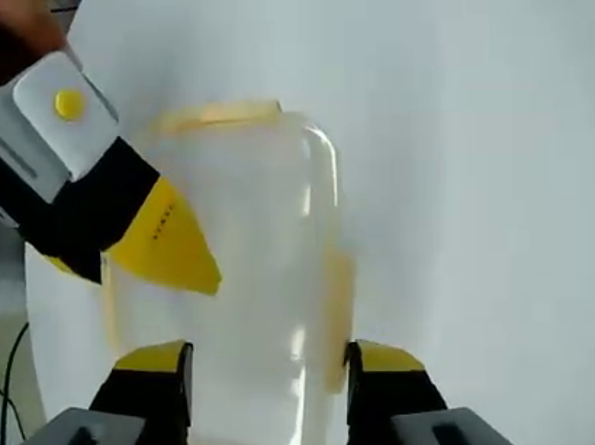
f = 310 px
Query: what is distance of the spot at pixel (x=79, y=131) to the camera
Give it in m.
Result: 0.058m
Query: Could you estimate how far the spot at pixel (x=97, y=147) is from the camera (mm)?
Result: 64mm
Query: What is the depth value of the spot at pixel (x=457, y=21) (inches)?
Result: 7.2in
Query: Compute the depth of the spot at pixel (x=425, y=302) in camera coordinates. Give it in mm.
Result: 183mm
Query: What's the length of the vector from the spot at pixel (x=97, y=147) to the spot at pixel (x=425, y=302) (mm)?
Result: 193mm
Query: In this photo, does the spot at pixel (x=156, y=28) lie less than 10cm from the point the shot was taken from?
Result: no
